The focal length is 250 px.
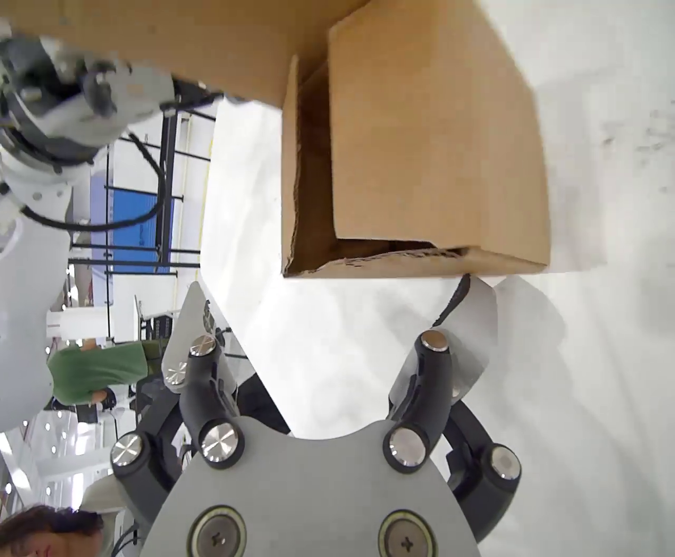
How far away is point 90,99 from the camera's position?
10.7 cm

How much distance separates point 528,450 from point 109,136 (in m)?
0.28

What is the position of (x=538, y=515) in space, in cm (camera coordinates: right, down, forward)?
(9.7, 10.5, 9.4)

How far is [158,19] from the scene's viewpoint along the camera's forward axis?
6.3 cm

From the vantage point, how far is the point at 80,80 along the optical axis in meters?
0.11

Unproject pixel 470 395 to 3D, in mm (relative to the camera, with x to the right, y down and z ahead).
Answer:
(77, 62, 123)

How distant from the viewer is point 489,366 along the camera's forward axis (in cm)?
11.6

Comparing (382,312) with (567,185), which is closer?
(567,185)

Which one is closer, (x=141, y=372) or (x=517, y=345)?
(x=517, y=345)

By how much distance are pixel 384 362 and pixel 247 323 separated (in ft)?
0.81

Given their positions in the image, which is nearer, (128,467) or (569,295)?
(128,467)

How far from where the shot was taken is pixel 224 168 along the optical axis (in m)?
0.47

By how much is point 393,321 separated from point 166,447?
0.430 feet

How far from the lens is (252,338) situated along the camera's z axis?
35.0 centimetres

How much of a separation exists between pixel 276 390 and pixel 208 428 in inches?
9.89

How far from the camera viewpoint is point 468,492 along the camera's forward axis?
0.06m

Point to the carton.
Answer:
[432, 132]

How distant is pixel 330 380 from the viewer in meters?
0.21
